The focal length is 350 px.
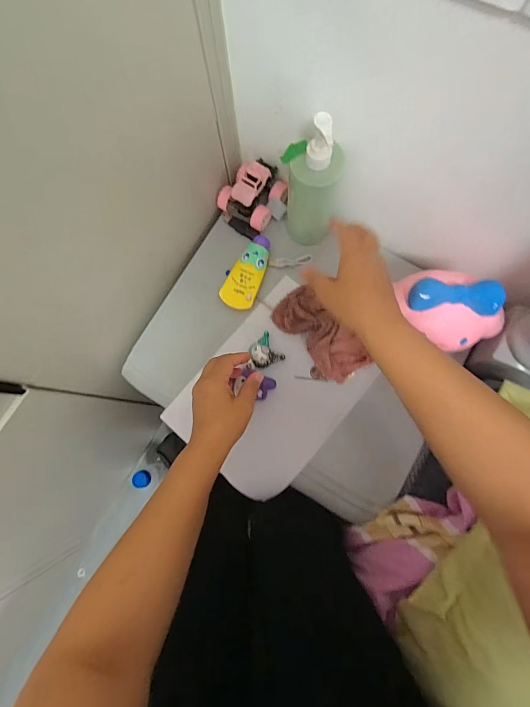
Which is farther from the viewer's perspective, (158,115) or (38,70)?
(158,115)

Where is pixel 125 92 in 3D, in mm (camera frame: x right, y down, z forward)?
(-169, -317, 424)

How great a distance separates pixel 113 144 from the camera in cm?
43.2

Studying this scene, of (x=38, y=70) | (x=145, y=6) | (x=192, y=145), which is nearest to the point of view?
(x=38, y=70)

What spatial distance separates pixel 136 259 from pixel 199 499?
329 millimetres

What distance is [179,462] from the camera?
1.219 feet

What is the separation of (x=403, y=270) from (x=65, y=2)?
0.559m

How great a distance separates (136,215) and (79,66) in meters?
0.160

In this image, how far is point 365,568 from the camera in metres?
0.471

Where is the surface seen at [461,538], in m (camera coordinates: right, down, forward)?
(0.225, 0.211, 0.399)

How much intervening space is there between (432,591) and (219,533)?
281 millimetres

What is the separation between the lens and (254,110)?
1.653 feet

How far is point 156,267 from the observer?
518 mm

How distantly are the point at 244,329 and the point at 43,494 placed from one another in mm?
569

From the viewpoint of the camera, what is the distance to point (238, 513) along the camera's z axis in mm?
524

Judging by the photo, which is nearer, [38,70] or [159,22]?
[38,70]

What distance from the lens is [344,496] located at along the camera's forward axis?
0.496 meters

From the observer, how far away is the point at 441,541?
0.419m

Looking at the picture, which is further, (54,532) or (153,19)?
(54,532)

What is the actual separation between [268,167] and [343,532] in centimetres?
56.2

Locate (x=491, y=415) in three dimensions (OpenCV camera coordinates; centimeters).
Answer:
(17.5, 4.8, 27.0)

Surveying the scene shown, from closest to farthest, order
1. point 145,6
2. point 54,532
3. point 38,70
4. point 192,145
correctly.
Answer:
point 38,70 → point 145,6 → point 192,145 → point 54,532

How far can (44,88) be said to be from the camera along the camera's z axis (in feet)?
1.216
